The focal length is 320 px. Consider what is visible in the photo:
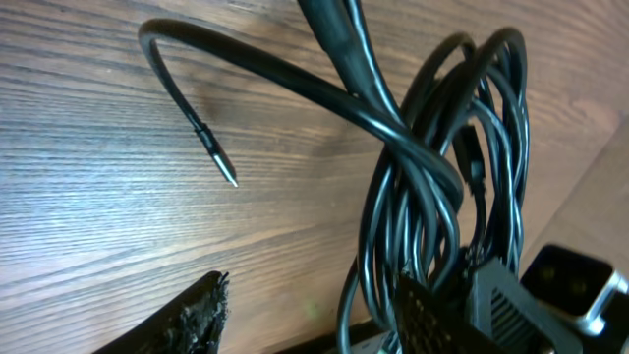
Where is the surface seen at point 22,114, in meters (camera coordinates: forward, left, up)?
(0.152, 0.141, 0.030)

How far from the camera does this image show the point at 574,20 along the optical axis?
0.339 metres

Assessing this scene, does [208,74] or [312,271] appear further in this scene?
[312,271]

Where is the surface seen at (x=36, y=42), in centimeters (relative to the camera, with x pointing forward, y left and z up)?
(14.1, 12.5, 6.0)

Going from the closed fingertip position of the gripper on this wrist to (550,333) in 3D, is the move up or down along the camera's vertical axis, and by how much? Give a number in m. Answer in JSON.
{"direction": "down", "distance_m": 0.043}

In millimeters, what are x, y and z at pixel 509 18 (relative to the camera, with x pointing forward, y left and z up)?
(287, -176, 145)

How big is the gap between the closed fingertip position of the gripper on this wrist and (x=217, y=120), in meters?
0.142

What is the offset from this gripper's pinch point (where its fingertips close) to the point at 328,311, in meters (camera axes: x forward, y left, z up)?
(0.312, -0.018, -0.137)

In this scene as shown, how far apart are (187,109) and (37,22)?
0.235ft

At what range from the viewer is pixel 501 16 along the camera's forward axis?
281 millimetres

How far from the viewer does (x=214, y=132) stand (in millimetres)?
205

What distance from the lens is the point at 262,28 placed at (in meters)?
0.186

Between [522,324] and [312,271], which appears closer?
[522,324]

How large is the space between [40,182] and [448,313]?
207 millimetres

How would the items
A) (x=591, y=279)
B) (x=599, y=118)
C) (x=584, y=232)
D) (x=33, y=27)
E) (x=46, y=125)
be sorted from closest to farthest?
(x=33, y=27) → (x=46, y=125) → (x=591, y=279) → (x=599, y=118) → (x=584, y=232)

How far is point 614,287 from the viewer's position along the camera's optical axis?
0.184m

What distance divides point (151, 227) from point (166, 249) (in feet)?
0.079

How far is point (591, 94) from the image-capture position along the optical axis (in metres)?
0.458

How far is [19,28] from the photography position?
0.137 meters

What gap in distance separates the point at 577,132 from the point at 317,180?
484mm

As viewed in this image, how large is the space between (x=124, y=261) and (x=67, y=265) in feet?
0.105

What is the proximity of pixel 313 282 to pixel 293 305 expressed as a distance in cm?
3.5

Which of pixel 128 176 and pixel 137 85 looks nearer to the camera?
pixel 137 85

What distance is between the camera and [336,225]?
1.055 ft

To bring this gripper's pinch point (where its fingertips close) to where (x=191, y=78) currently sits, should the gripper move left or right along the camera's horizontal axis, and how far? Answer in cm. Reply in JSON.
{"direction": "left", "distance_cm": 7.0}

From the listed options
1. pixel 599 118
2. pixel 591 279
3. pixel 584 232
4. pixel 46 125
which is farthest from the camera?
pixel 584 232

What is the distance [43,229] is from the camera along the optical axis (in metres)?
0.184
